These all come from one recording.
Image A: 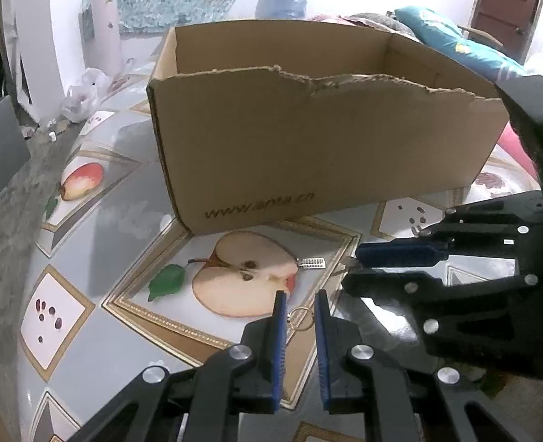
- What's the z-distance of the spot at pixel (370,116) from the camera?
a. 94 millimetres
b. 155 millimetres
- b
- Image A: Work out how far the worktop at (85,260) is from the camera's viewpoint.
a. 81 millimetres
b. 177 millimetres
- b
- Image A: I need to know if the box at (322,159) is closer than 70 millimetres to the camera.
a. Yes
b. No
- b
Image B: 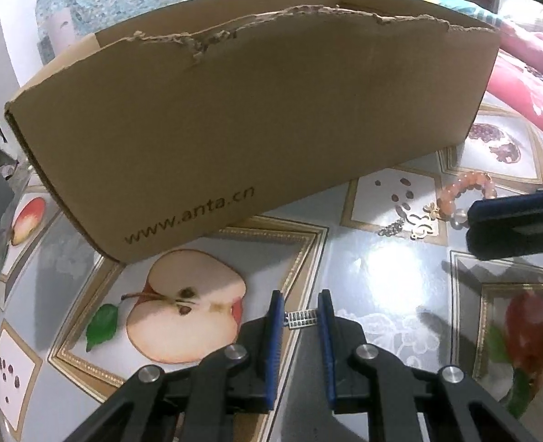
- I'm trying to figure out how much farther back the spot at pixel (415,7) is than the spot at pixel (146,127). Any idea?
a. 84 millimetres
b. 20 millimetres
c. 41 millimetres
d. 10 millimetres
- a
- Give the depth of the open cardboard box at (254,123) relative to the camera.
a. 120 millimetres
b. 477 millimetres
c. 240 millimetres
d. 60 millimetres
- a
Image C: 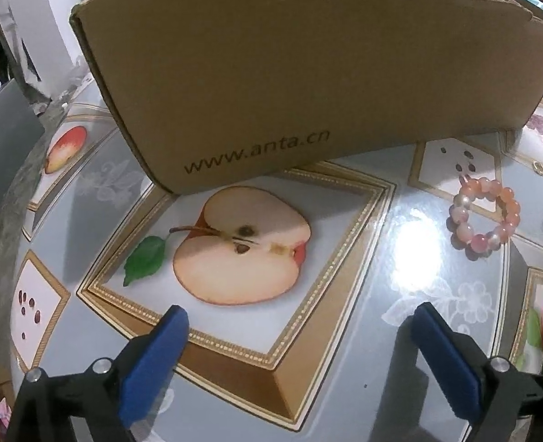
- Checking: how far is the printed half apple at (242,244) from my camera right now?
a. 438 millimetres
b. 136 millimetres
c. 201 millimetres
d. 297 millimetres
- b
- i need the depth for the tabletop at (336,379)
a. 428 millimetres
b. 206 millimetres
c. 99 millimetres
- c
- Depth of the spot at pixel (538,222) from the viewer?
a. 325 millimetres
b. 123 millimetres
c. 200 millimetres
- b
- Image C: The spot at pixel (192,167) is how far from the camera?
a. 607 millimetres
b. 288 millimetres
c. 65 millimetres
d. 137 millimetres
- d
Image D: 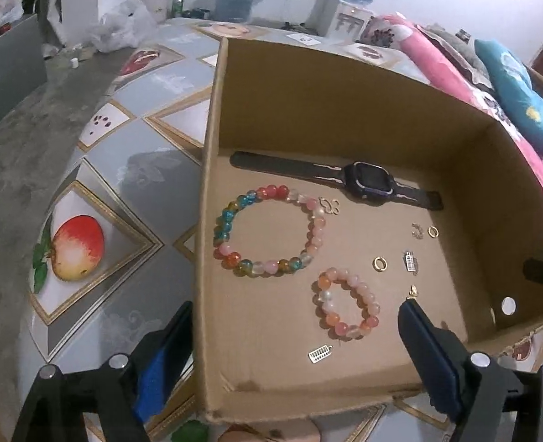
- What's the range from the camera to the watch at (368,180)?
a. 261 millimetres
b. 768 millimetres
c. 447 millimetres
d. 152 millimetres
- a
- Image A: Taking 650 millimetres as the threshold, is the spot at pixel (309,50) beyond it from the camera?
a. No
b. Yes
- a
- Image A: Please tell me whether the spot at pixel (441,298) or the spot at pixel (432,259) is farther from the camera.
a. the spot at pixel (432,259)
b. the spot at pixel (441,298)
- a
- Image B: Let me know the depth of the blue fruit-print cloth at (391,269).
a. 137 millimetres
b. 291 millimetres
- a
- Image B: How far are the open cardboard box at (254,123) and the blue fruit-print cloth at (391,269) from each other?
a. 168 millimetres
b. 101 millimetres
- b
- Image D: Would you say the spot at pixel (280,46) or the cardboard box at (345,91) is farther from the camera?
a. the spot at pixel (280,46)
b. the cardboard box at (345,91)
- b
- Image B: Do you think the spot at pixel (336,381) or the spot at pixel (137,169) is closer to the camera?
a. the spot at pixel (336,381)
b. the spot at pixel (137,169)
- a
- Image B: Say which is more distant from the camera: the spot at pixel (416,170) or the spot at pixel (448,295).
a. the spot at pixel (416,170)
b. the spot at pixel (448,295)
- a
